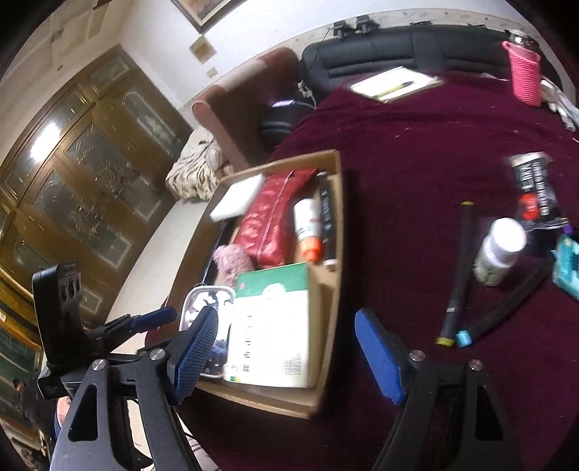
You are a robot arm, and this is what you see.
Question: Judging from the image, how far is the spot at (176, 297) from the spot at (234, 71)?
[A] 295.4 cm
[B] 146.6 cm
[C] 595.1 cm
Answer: B

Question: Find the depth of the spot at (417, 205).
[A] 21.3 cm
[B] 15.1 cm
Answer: A

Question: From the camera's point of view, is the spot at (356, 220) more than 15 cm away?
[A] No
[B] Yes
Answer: B

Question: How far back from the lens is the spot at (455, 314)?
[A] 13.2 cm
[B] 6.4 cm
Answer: A

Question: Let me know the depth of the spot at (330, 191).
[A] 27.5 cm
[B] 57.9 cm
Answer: A

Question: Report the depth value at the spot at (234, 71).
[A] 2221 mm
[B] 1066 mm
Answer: B

